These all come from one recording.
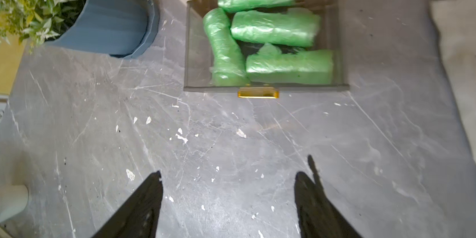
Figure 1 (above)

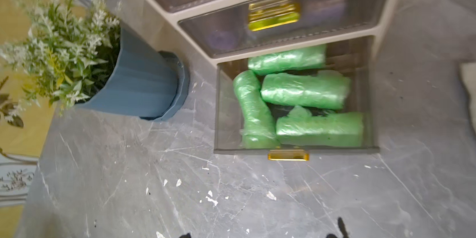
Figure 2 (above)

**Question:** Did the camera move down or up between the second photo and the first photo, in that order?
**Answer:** Down

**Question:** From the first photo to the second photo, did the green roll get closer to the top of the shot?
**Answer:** No

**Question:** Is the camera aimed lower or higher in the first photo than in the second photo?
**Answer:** Lower

